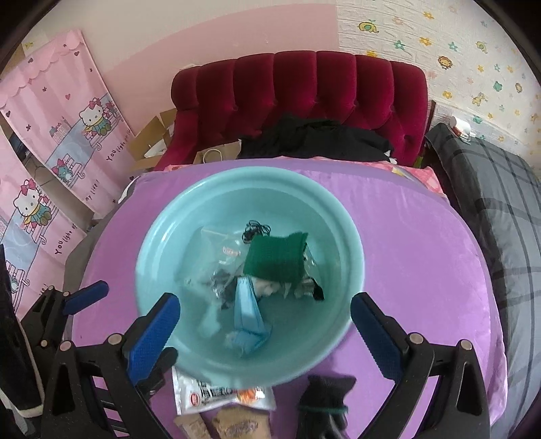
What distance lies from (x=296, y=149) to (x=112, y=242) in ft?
2.035

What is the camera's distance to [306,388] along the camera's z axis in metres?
0.209

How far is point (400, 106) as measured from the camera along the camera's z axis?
2.100 feet

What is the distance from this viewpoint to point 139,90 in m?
0.885

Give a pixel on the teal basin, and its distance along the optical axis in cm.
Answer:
(351, 250), 20.2 cm

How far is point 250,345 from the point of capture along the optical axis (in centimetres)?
22.3

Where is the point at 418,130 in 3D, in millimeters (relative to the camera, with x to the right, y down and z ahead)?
(703, -483, 681)

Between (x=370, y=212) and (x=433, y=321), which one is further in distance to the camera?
(x=370, y=212)

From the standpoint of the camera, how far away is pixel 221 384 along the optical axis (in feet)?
0.492

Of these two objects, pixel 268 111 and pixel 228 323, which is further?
pixel 268 111

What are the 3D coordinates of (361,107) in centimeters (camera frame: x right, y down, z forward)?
(40.8, -54.6, 70.8)

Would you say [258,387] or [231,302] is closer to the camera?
[258,387]

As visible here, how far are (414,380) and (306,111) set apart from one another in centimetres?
95.1

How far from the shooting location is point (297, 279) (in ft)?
0.745

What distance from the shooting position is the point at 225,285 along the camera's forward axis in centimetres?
27.9

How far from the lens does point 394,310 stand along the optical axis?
9.13 inches

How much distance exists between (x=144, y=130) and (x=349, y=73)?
1121mm

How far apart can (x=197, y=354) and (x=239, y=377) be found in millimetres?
60
